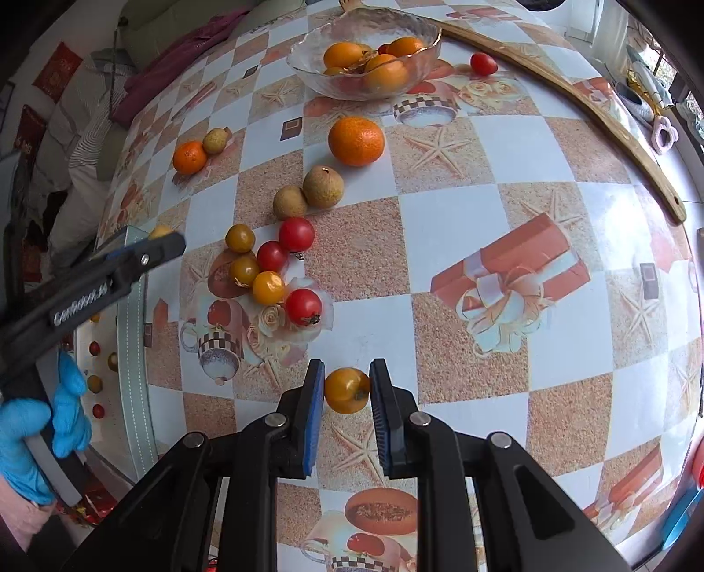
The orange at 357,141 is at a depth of 0.144 m.
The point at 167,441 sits 0.202 m from the camera.
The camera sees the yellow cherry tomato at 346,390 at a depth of 0.113 m.
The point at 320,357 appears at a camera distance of 0.163 m.
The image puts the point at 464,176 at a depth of 0.148 m.
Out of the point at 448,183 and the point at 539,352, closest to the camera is the point at 539,352.
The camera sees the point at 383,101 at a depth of 0.175 m.
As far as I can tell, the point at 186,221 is 0.225 m from the camera.
